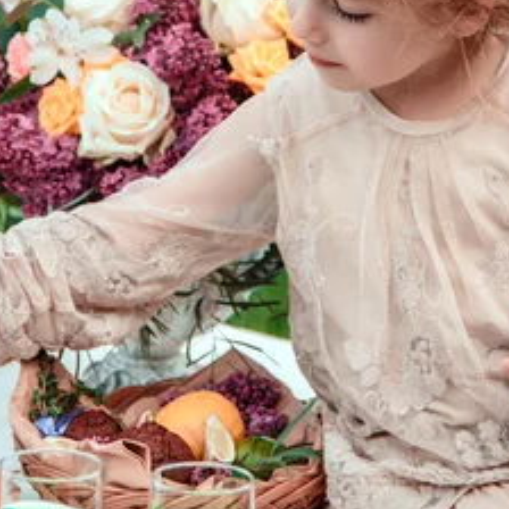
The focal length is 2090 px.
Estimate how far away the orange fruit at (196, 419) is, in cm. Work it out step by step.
Edges: (171, 433), (233, 403)
Actual span ≈ 9.0 cm
Apparent span = √((233 − 171)² + (433 − 403)²) = 69 px
Depth = focal length × actual span / apparent span = 2090 × 9.0 / 69 = 272.6 cm
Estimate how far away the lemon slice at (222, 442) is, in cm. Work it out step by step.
Edges: (216, 415), (216, 462)
Actual span ≈ 6.0 cm
Apparent span = 462 − 415 = 47 px
Depth = focal length × actual span / apparent span = 2090 × 6.0 / 47 = 266.8 cm
